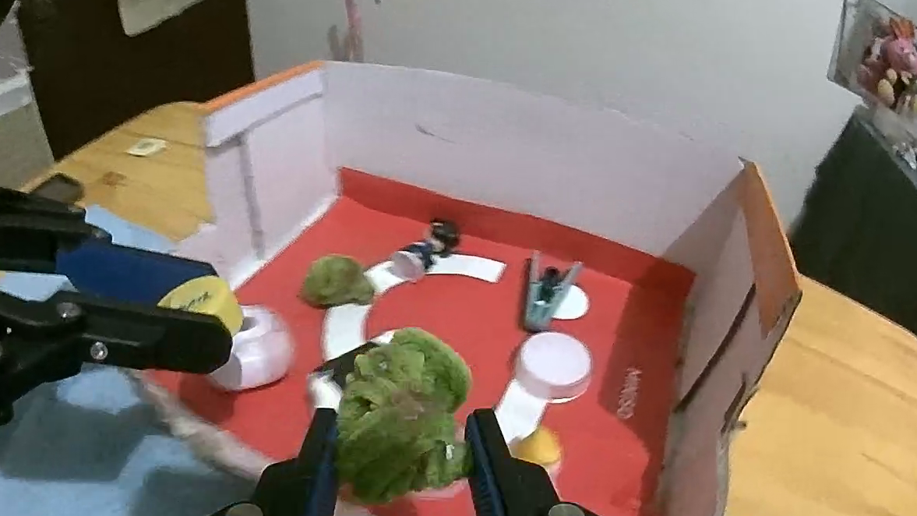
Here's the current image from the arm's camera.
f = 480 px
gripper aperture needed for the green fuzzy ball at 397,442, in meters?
~0.027m.
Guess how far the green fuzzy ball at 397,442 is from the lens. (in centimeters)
~10.4cm.
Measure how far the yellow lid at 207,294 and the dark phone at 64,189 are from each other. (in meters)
~0.397m.
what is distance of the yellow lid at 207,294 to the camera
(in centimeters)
~14.4cm.
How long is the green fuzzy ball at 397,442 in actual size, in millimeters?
~41mm.
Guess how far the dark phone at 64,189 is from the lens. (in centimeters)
~39.8cm.
